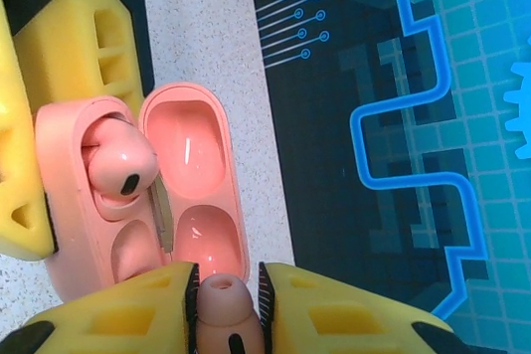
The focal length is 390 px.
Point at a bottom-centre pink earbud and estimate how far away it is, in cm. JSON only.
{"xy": [230, 336], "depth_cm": 7.9}
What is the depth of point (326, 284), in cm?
7.4
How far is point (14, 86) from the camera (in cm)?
8.2
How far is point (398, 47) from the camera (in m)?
0.577
